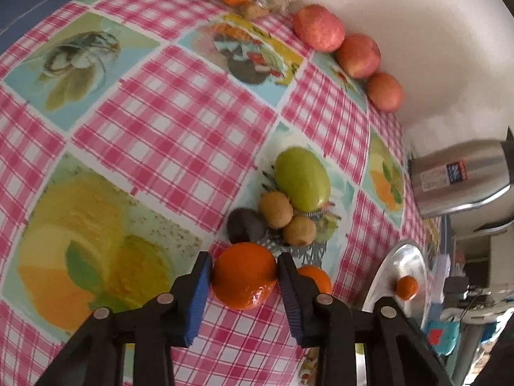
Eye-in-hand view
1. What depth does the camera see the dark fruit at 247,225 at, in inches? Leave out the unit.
5.4
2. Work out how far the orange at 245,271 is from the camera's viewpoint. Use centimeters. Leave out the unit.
10.5
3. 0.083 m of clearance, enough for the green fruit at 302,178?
Yes.
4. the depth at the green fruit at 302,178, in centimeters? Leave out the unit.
14.7
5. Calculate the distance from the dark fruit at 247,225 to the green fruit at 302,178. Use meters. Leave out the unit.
0.050
